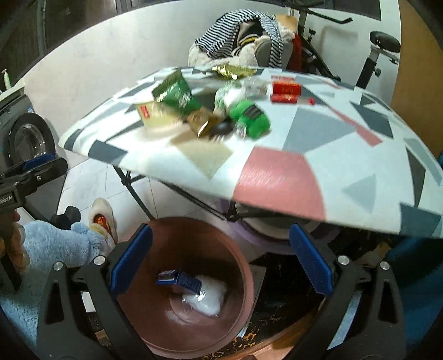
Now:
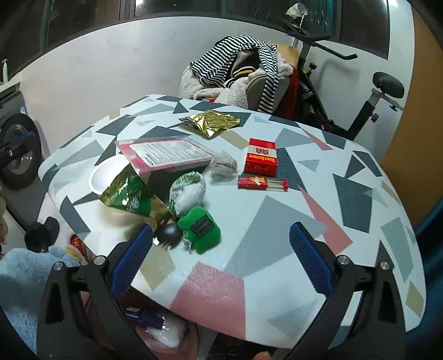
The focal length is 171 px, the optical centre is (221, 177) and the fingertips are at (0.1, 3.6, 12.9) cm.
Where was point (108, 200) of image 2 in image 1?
[158, 96]
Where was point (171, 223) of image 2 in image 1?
[220, 123]
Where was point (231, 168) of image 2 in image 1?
[262, 91]
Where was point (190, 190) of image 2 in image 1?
[235, 91]
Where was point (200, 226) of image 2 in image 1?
[252, 111]
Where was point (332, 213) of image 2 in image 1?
[359, 122]
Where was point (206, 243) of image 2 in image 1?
[260, 124]
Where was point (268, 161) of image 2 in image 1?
[292, 85]
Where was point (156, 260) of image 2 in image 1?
[210, 153]
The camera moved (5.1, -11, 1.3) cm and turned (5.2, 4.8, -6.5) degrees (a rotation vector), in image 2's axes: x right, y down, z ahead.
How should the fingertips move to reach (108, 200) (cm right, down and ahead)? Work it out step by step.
Match in image 1: (158, 96)
Lens distortion: too large to triangulate
Depth by eye ≈ 15.7 cm
Right of the camera ≈ -12.5 cm
Down from the camera ≈ 2.5 cm
From the fingertips = (right, down, depth) - fingertips = (-12.5, 2.5, 15.7) - (0.1, 3.6, 12.9) = (-12.6, -1.1, 2.8) cm
Between the fingers? no
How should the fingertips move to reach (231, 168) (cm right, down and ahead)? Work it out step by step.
Match in image 1: (262, 91)
Lens distortion: too large to triangulate
Depth by eye ≈ 27.5 cm
Right of the camera = (x - centre x) · depth / focal length = (231 - 221) · 27.5 / 171 = 1.6 cm
Down from the camera = (y - centre y) · depth / focal length = (168 - 177) · 27.5 / 171 = -1.4 cm
From the fingertips = (right, down, depth) - fingertips = (1.6, -1.4, 27.5) - (0.1, 3.6, 12.9) = (1.5, -5.0, 14.6) cm
Between the fingers? no
